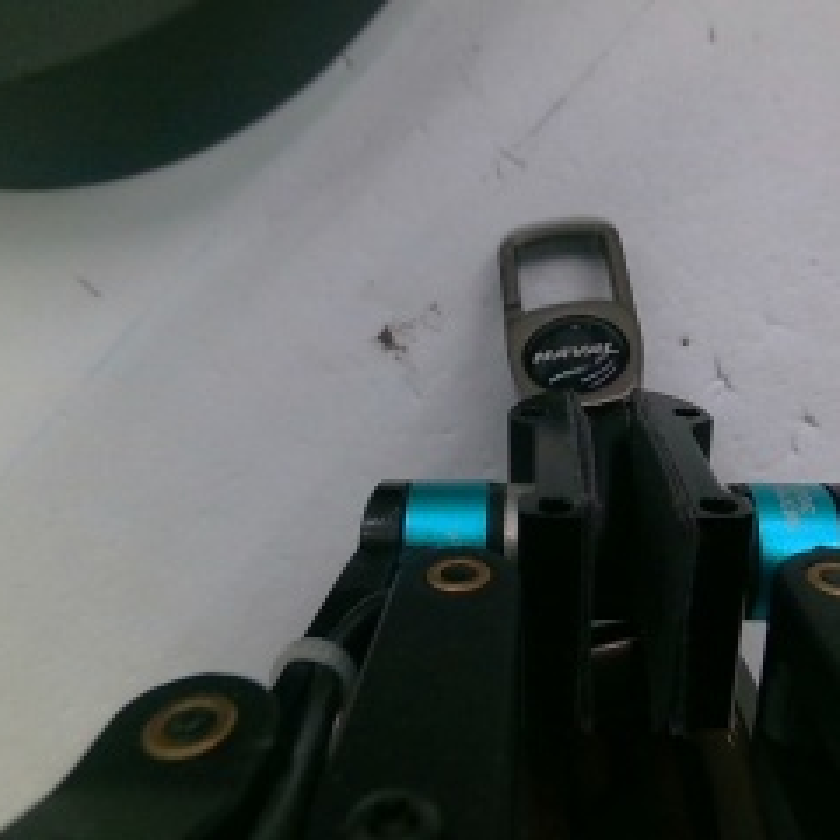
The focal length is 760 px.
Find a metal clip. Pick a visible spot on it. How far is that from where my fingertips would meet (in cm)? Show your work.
Where the fingertips would meet: pixel (593, 470), depth ≈ 11.4 cm
Metal clip: pixel (572, 341), depth ≈ 10.9 cm
Forward = object depth − fingertip depth = 10.9 − 11.4 = -0.5 cm
Right of the fingertips ≈ -0.3 cm
Down from the fingertips ≈ -1.9 cm
Total distance = √(forward² + right² + down²) = √((-0.5)² + (-0.3)² + (-1.9)²) = 2.0 cm
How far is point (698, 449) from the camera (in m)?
0.091
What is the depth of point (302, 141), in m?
0.145
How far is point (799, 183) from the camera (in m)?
0.140
